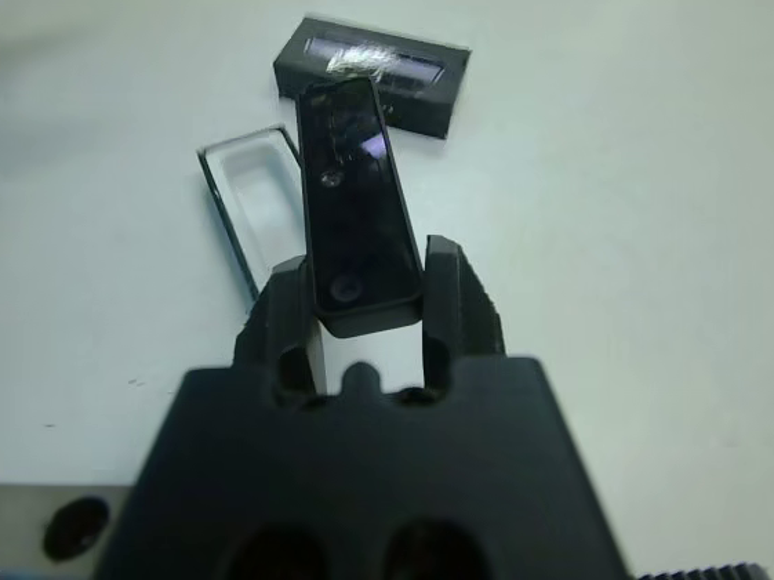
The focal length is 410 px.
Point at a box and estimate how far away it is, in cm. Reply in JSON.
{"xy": [417, 75], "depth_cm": 24.1}
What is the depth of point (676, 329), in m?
0.197
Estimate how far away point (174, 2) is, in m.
0.313
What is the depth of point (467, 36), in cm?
30.3
